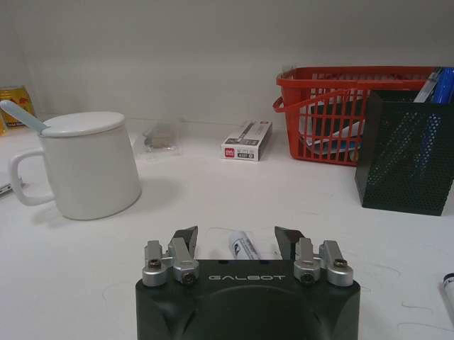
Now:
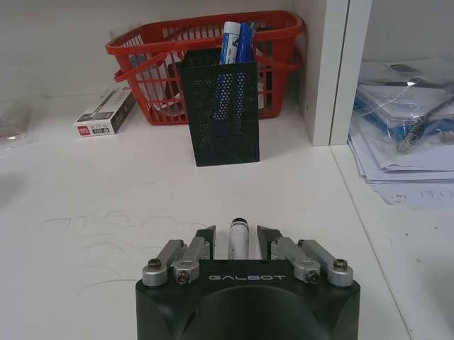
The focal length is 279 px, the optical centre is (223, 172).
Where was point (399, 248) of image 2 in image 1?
out of view
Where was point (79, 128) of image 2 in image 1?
[225, 149]
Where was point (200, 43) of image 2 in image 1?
[386, 84]
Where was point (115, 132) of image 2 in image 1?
[258, 160]
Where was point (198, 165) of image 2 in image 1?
[364, 206]
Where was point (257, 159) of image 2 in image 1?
[439, 213]
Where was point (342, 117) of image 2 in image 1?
out of view
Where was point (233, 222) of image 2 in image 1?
[447, 278]
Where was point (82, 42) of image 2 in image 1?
[232, 78]
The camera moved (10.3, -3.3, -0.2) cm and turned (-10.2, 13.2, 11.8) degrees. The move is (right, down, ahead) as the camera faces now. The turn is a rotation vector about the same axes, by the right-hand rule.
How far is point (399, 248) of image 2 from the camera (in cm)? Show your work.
Match in image 1: out of view, so can't triangulate
Estimated depth ≈ 20.4 cm
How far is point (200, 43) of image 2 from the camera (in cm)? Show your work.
Match in image 1: (386, 84)
Lens distortion: small
With the camera's turn undone = (386, 84) rotated by (10.2, -13.2, -11.8) degrees = (293, 12)
Shift in x = 293 - 200 = 93 px
Pixels from centre = 293 - 223 = 70 px
Depth = (focal length · move right - pixels from centre · move ahead) / shift = (279 · 10.3 - 70 · (-0.2)) / 93 = (2873.7 - (-14)) / 93 = 2887.7 / 93 = 31.1 cm
